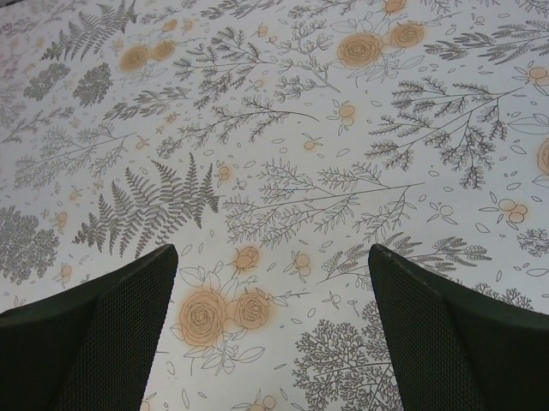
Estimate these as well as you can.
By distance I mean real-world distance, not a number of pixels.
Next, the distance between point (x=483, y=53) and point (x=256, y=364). 292 mm
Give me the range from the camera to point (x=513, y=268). 206 mm
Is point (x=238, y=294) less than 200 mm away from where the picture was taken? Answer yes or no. no
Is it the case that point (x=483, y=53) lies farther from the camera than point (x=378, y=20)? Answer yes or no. no
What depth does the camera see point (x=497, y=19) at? 268 mm
